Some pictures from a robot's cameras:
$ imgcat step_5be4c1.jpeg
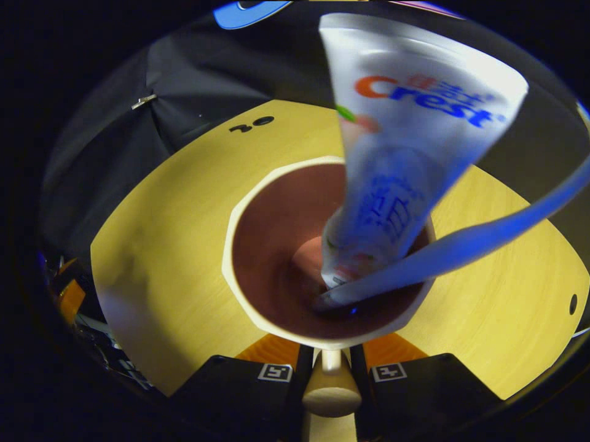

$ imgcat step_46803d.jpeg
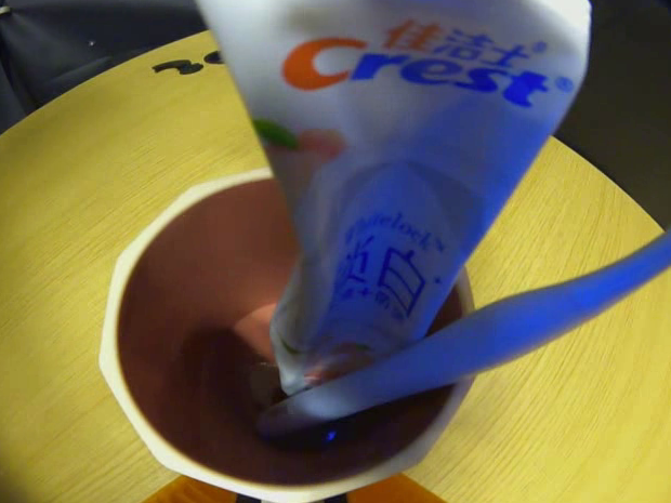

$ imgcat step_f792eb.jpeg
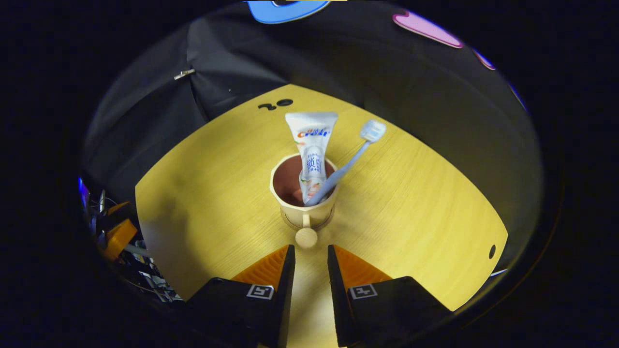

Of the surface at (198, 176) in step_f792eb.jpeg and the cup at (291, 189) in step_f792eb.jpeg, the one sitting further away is the surface at (198, 176) in step_f792eb.jpeg.
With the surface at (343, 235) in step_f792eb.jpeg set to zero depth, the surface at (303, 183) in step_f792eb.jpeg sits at -52 millimeters.
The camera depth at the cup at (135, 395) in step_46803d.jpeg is 55 millimeters.
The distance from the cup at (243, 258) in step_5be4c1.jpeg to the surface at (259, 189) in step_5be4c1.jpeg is 33 millimeters.
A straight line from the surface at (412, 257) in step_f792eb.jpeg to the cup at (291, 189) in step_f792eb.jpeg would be 258 millimeters long.
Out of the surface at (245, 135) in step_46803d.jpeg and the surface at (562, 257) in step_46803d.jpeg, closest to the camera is the surface at (562, 257) in step_46803d.jpeg.
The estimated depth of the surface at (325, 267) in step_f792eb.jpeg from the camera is 203 millimeters.
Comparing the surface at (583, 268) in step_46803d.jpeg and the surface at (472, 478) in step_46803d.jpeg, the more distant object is the surface at (583, 268) in step_46803d.jpeg.
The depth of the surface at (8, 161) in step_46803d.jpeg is 226 millimeters.
